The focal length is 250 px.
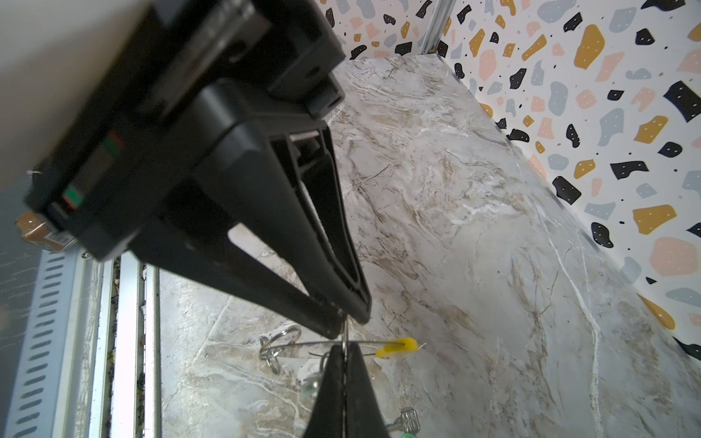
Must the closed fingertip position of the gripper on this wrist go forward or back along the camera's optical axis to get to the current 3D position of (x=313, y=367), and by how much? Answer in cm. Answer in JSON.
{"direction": "forward", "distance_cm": 20.8}

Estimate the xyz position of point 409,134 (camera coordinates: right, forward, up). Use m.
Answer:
(0.141, 0.532, 0.165)

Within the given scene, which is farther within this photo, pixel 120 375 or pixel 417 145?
pixel 417 145

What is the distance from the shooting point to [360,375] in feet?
0.25

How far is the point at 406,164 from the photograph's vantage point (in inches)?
19.25

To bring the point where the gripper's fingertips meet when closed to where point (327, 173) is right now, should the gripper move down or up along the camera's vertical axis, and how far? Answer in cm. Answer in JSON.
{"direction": "up", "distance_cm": 6.8}

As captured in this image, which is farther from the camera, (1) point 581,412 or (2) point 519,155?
(2) point 519,155

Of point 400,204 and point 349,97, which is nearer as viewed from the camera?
point 400,204

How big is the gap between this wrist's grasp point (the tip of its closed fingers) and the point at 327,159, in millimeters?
75

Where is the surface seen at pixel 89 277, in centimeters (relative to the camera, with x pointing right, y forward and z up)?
(-32.7, 31.3, -7.3)

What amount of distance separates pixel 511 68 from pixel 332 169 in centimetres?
66.7

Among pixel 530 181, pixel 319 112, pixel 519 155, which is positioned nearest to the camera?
pixel 319 112

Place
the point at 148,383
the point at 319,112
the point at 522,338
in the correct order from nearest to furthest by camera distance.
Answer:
the point at 319,112
the point at 148,383
the point at 522,338

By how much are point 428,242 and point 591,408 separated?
28.7 centimetres

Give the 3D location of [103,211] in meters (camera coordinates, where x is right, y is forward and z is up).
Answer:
(-0.068, 0.069, 0.001)

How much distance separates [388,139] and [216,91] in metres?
0.49

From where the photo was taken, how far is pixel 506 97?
1.925 ft

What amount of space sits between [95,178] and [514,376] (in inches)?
17.74

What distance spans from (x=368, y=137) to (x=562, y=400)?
19.20 inches

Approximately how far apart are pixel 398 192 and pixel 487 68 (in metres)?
0.43

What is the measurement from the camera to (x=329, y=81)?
0.09 metres

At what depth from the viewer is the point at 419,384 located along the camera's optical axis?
0.31m

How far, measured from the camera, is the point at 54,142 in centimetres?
6.4

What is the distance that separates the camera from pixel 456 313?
1.180ft

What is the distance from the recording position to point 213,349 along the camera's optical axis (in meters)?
0.30

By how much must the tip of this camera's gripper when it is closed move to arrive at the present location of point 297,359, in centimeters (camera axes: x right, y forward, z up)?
(-5.8, 21.0, -11.6)

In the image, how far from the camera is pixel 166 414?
263 millimetres
